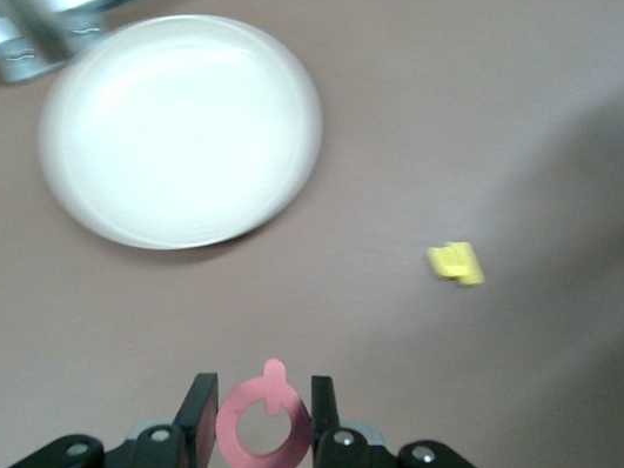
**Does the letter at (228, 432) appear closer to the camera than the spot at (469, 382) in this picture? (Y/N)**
Y

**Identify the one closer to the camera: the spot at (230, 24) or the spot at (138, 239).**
the spot at (138, 239)

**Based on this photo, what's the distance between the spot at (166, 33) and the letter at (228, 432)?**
336mm

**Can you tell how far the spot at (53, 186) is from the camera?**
345mm

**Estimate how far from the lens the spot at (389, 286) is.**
341mm

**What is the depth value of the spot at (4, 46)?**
358mm

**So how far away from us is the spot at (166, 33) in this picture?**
372mm

